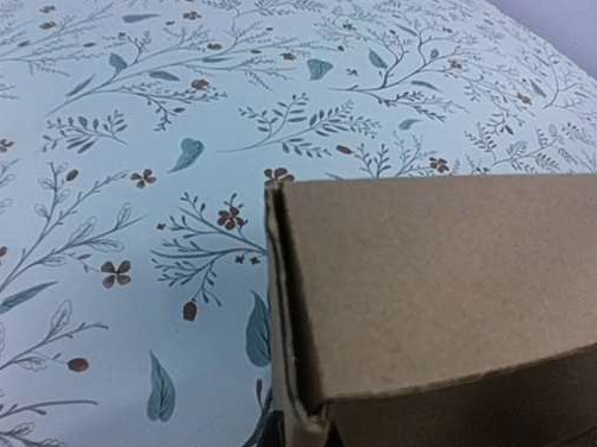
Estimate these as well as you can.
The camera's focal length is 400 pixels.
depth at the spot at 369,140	241 millimetres
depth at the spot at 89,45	258 millimetres
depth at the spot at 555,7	492 millimetres
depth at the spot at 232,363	145 millimetres
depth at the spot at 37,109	208 millimetres
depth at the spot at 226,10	324 millimetres
